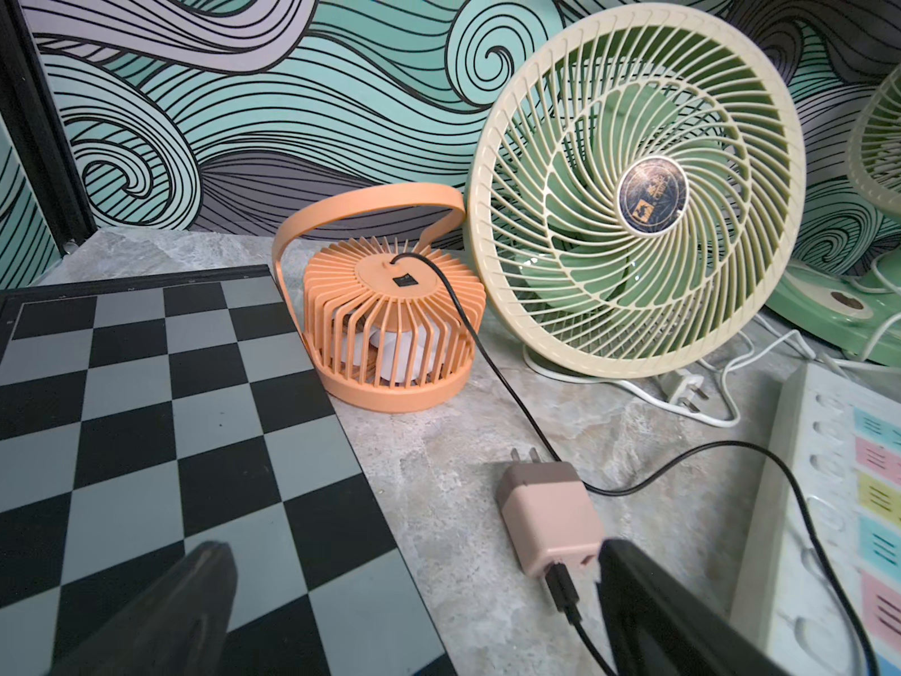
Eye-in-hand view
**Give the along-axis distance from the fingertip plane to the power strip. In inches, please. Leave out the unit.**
5.1

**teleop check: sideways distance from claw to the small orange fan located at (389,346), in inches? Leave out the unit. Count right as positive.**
-0.6

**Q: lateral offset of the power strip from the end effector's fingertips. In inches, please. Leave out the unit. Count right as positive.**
11.3

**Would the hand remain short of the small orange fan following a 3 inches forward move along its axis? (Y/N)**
Y

